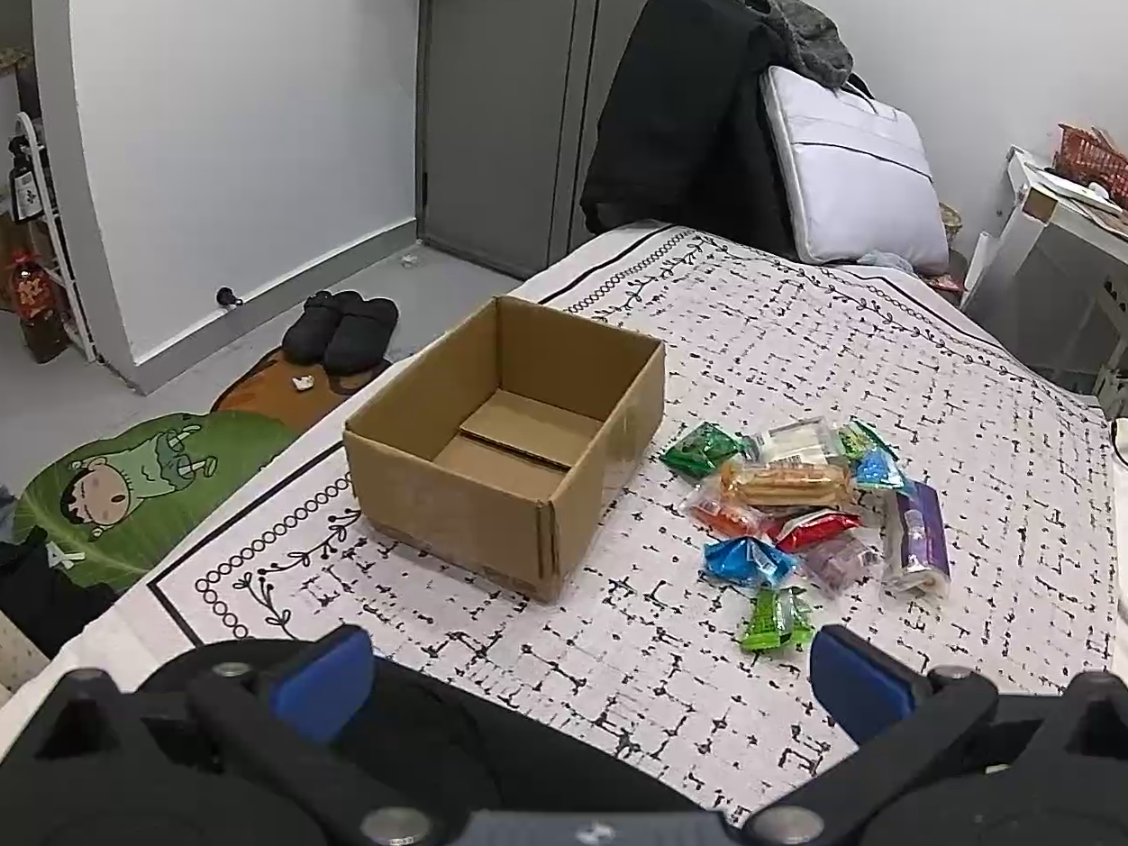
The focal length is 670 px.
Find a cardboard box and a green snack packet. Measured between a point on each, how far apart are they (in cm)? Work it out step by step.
Cardboard box: at (493, 457), depth ≈ 53.8 cm
Green snack packet: at (708, 444), depth ≈ 52.9 cm
Gap across the image ≈ 17.3 cm
Depth gap = 53.8 − 52.9 = 0.9 cm
Total distance = √(gap across the image² + depth gap²) = √(17.3² + 0.9²) = 17.3 cm
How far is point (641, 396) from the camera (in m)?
0.474
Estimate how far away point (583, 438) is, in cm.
55.7
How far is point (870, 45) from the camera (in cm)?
98.0
